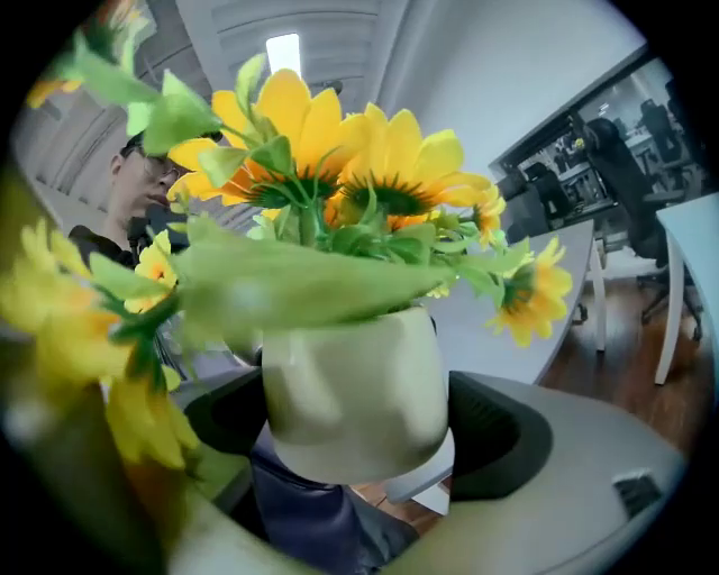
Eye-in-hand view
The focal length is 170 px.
Question: What distance separates the spot at pixel (236, 219) from the camera?
Answer: I'd estimate 1.69 meters.

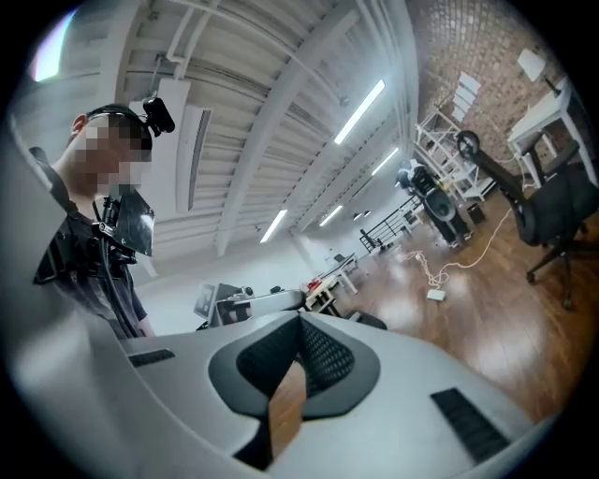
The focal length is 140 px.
Question: What distance separates the spot at pixel (348, 237) from the camera?
Answer: I'd estimate 4.98 meters.

